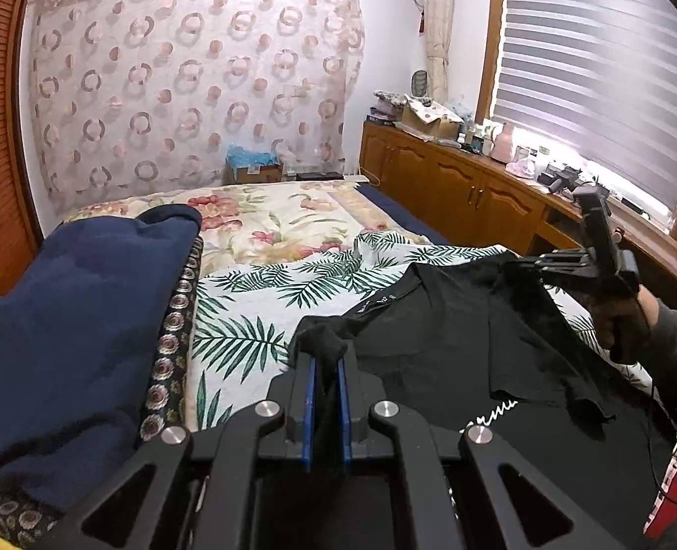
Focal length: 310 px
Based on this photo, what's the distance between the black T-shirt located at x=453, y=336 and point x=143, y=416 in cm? Roughly 27.7 centimetres in a straight line.
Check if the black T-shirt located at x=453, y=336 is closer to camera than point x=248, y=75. yes
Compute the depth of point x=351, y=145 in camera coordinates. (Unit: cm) Point x=351, y=145 sits about 213.5 centimetres away.
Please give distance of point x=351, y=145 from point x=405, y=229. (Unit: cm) It's about 130.8 centimetres.
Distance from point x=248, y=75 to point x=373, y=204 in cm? Just about 116.2 centimetres.
